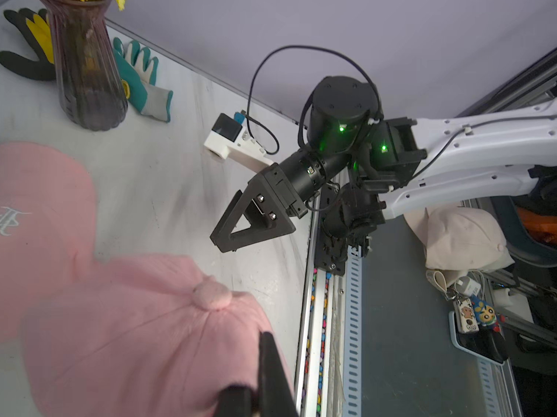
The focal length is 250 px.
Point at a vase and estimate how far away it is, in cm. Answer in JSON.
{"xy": [92, 96], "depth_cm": 39.6}
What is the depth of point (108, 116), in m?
0.43
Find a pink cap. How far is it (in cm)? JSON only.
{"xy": [6, 251], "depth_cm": 28.1}
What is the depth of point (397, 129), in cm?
29.9
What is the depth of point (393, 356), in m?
0.50
